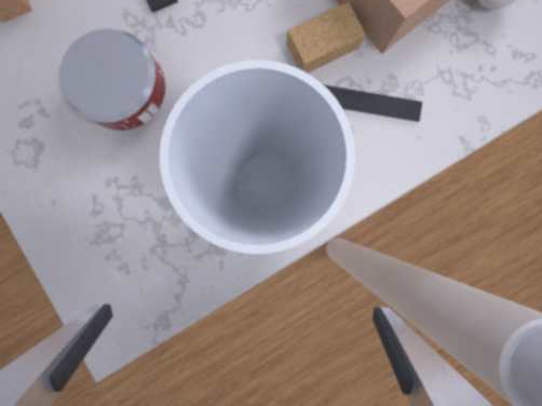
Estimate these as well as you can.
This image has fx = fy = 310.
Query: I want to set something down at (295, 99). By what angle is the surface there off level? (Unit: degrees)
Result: 89
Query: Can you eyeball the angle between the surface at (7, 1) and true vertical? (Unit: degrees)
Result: 0
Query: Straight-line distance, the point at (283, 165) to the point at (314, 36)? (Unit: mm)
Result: 121
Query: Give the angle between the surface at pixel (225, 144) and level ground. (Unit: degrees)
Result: 83
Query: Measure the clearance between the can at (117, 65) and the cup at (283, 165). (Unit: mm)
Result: 87
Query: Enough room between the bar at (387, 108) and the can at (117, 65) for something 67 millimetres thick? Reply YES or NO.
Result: YES
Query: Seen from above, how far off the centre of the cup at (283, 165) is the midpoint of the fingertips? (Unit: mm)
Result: 62
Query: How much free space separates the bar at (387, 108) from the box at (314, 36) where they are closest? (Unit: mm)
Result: 6
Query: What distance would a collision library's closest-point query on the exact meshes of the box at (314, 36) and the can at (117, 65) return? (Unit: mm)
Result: 123
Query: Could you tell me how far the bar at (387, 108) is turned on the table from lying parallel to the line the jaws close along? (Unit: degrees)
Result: 9
